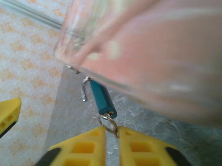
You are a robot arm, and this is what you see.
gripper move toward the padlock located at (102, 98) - 0.3 inches to the left, 0.7 inches up, 0.6 inches forward
